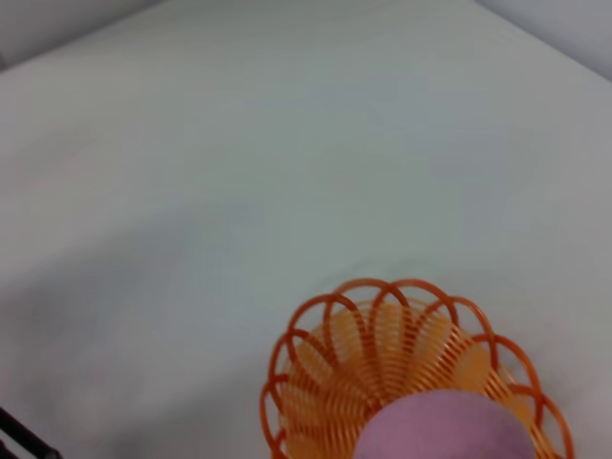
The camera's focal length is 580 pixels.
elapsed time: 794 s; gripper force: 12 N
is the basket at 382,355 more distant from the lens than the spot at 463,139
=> No.
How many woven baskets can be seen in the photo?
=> Just one
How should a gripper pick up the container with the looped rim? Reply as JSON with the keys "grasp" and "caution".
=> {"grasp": "pinch the rim gently from one side", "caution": "keep it level and avoid bending the thin loops"}
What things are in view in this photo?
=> An orange woven basket with a looped rim, a smooth pink object at the bottom edge, a pale surface, and part of something dark in the lower left corner.
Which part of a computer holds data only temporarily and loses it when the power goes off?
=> RAM
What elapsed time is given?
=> The elapsed time given is 794 s.
